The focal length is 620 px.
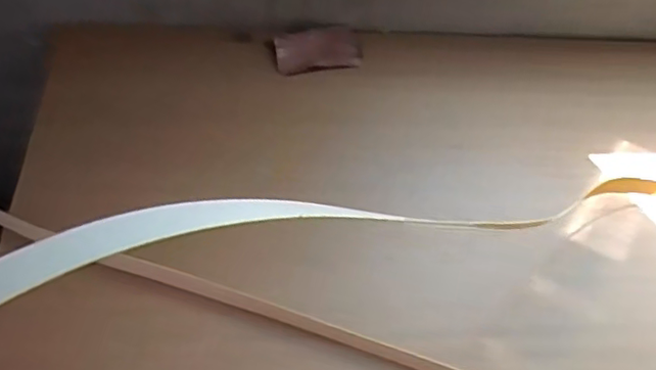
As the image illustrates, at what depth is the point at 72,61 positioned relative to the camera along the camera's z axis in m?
0.789

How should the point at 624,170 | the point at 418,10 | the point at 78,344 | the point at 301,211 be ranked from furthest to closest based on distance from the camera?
the point at 418,10 > the point at 624,170 > the point at 78,344 > the point at 301,211

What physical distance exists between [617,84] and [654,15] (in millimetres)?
105

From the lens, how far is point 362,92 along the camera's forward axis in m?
0.852

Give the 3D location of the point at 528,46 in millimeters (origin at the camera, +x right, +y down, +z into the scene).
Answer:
(298, -205, 922)

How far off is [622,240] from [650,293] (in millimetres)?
65

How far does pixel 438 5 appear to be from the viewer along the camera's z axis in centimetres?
85.5

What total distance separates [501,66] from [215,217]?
2.208ft

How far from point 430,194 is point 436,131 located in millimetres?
87

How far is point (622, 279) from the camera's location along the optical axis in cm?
69.9

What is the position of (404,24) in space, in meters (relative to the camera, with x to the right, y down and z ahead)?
(0.106, -0.224, 0.865)

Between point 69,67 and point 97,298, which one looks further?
point 69,67

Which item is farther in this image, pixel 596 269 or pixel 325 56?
pixel 325 56

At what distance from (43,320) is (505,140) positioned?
1.923ft

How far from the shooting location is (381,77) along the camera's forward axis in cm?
85.0

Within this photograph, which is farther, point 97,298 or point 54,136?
point 54,136

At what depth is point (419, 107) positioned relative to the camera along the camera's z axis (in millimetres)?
844

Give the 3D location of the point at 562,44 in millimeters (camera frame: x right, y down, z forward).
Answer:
(351, -211, 932)

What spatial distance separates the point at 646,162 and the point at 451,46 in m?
0.301

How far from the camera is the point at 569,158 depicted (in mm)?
791

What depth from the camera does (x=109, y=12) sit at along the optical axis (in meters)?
0.840

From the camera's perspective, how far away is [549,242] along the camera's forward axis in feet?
2.336

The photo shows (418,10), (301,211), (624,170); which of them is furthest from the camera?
(418,10)
